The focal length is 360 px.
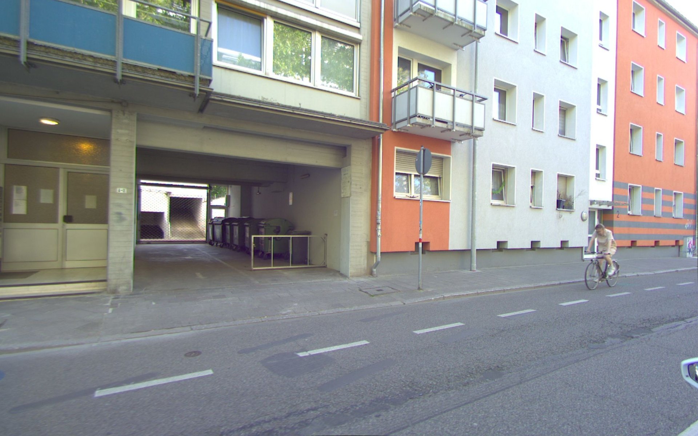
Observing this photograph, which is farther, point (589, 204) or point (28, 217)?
point (589, 204)

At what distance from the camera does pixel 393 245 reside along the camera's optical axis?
9930mm

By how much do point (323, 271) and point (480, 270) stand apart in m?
4.81

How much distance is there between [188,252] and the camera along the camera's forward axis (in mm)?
13743

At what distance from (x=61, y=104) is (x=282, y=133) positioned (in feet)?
13.6

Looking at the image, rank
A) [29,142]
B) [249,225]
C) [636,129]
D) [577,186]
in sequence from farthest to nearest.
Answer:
[636,129]
[577,186]
[249,225]
[29,142]

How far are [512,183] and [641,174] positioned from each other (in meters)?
10.1

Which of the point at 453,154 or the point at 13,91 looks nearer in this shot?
the point at 13,91

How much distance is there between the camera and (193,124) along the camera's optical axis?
7.91 m

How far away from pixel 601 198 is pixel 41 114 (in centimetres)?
1933

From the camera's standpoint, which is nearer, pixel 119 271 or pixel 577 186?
pixel 119 271

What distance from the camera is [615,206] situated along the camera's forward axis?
1633 cm

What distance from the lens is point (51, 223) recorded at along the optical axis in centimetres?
825

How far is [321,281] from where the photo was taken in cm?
858

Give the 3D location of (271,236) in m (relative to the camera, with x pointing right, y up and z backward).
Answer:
(-2.82, -0.54, -12.55)

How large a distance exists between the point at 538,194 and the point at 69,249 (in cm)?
1460

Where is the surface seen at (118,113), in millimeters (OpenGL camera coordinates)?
(-4424, 1954, -6781)

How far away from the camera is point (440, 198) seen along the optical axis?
10.7m

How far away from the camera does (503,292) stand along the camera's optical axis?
8.38m

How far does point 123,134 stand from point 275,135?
10.5 feet

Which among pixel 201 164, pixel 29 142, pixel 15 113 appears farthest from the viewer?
pixel 201 164

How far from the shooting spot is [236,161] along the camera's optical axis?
42.5ft

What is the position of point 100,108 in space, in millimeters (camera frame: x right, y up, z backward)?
(-4793, 2069, -6840)
